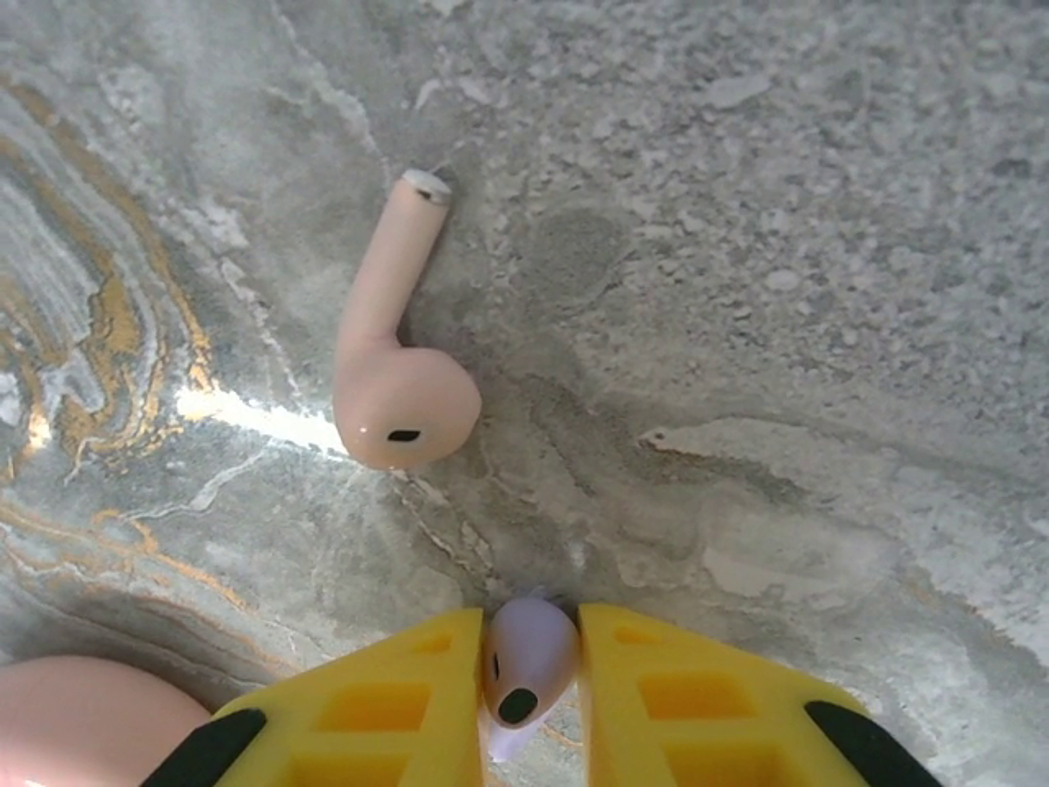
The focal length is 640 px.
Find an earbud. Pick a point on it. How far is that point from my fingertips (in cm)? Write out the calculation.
Where the fingertips would meet: pixel (534, 636), depth ≈ 9.4 cm
Earbud: pixel (405, 402), depth ≈ 6.8 cm
Ahead = object depth − fingertip depth = 6.8 − 9.4 = -2.6 cm
Right of the fingertips ≈ -1.4 cm
Down from the fingertips ≈ -3.5 cm
Distance = √(ahead² + right² + down²) = √((-2.6)² + (-1.4)² + (-3.5)²) = 4.6 cm
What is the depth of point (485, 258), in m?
0.072
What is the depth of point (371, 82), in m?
0.066
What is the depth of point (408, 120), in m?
0.067
